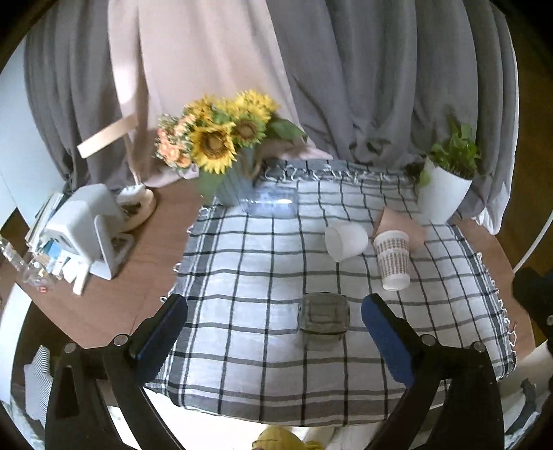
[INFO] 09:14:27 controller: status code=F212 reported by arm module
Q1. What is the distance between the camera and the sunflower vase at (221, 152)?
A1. 344 mm.

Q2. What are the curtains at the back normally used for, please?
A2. Covering windows and blocking light.

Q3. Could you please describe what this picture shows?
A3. A black gripper reaches over a table where several small items, a flower arrangement and a potted plant are set out in front of curtains.

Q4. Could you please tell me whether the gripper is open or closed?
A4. It is open.

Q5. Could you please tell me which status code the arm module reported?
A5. The arm module reported status code F212.

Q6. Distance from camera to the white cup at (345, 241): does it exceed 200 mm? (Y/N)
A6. Y.

